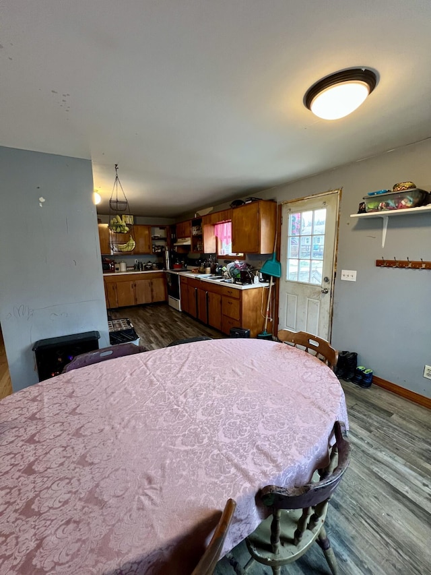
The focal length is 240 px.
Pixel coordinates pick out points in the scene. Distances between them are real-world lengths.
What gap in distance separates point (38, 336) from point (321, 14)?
277 centimetres

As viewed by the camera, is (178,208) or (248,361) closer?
(248,361)

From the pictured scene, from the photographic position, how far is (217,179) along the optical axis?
9.87ft

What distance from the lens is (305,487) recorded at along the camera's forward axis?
67 cm

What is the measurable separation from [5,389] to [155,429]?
2592 millimetres

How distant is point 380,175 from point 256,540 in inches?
110

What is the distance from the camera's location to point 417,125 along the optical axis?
5.53 ft

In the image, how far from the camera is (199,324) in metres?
4.41

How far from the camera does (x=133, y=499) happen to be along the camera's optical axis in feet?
2.14

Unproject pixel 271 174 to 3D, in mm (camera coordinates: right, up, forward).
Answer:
(670, 1348, 2801)

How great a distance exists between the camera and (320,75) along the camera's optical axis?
3.89 ft

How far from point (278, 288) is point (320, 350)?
80.5 inches

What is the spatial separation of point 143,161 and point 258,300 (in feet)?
7.55

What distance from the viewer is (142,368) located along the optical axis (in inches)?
53.3

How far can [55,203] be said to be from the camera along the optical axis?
208cm

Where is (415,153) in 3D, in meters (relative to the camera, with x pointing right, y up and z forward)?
(1.69, 1.13, 1.99)

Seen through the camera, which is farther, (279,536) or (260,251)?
(260,251)

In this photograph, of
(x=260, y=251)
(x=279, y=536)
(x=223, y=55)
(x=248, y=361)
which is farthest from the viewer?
(x=260, y=251)

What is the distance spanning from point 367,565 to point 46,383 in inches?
68.4

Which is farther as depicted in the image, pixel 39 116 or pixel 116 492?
pixel 39 116

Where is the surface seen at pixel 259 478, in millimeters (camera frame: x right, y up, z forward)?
(133, -576, 710)

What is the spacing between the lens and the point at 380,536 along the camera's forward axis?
1166 mm

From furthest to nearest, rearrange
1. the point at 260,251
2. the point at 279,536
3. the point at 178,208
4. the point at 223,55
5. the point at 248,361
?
the point at 178,208, the point at 260,251, the point at 248,361, the point at 223,55, the point at 279,536
